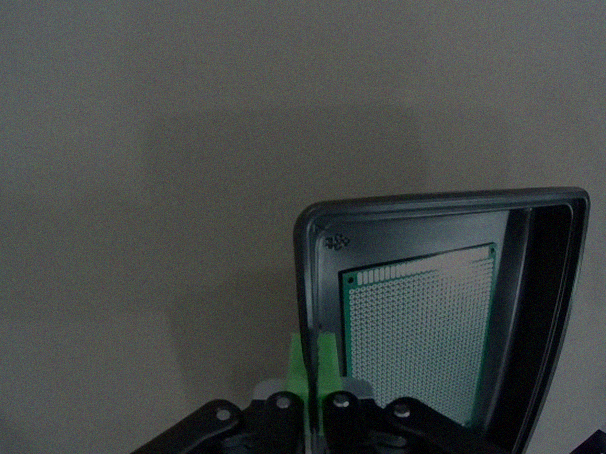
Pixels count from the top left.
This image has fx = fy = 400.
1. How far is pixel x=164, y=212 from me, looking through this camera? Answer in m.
about 0.165 m
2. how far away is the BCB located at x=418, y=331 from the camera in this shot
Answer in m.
about 0.159 m
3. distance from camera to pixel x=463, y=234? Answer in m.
about 0.155 m
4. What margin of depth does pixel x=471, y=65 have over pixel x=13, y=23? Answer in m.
about 0.080 m
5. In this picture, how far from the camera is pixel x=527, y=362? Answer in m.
about 0.167 m
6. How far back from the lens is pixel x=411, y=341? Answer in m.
about 0.160 m
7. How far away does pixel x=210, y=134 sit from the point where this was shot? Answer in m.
about 0.165 m
